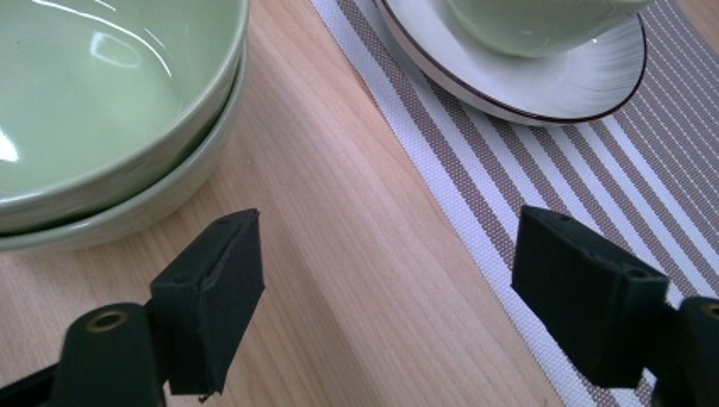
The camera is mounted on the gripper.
If I'm looking through this camera, how far away is pixel (343,70)? (Unit: centimeters) Return JSON. -> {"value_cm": 20.2}
Range to pixel (297,248)? (Unit: centimeters) Return JSON. -> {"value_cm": 16.3}
Along the viewing direction, how far away is the stacked bowls at (102,109)? (Unit: centimeters) Return JSON. -> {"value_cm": 15.5}
Determine the distance from pixel (416,307) to the stacked bowls at (102,109). (Unit: centimeters) Return JSON. -> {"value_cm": 16.2}
